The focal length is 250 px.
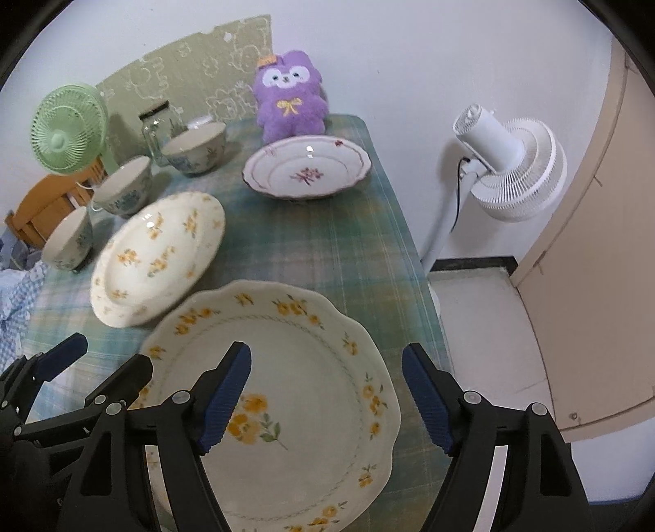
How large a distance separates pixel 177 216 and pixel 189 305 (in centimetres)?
17.1

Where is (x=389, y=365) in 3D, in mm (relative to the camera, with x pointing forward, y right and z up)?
(194, 52, -69)

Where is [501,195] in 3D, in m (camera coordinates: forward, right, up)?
(0.424, 0.378, 0.184)

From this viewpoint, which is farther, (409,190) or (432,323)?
(409,190)

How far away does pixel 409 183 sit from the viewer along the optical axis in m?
0.691

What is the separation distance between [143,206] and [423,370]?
48.4 cm

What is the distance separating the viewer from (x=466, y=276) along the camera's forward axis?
3.572 feet

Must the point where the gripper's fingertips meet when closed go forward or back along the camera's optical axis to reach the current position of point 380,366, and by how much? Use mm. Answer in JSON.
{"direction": "forward", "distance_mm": 30}

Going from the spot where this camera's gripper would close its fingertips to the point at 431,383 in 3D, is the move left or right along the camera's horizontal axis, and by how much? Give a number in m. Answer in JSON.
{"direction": "right", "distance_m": 0.036}

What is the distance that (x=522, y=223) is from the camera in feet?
2.706

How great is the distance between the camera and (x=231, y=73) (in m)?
0.391

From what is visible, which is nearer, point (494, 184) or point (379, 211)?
point (379, 211)

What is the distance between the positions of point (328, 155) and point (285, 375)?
322 mm

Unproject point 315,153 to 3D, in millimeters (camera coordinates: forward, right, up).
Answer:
(364, -16, 202)

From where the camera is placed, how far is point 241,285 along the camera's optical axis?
201 mm

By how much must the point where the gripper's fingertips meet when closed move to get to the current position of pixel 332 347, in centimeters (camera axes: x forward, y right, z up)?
(5.6, 0.4, -1.4)

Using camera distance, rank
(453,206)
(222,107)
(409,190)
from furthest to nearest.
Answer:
1. (409,190)
2. (453,206)
3. (222,107)

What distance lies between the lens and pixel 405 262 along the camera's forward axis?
9.88 inches

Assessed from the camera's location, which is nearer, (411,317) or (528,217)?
(411,317)

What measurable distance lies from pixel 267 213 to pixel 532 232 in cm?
115.7

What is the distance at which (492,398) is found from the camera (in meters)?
0.774

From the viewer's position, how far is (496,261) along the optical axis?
3.465ft

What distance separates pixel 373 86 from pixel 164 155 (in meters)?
0.467

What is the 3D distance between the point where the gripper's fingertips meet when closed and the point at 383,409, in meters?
0.063

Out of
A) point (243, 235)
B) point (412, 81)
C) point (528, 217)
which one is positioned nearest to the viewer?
point (243, 235)

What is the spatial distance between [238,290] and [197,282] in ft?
0.276

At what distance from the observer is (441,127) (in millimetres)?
527
